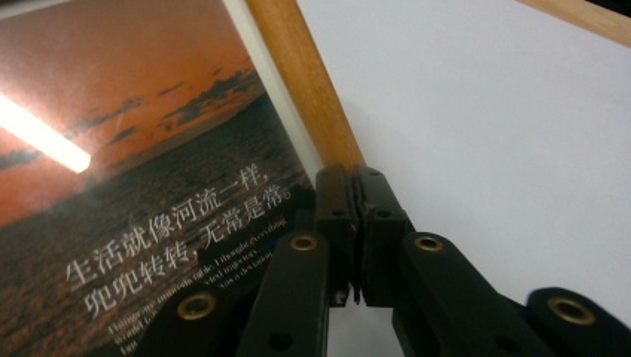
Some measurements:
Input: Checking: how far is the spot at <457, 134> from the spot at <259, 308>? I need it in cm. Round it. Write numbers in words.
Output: fifteen centimetres
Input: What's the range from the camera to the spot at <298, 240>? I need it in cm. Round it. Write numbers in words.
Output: seven centimetres
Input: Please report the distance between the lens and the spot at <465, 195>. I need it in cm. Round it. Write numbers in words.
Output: fifteen centimetres
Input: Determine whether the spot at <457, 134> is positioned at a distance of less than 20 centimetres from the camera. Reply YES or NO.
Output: YES
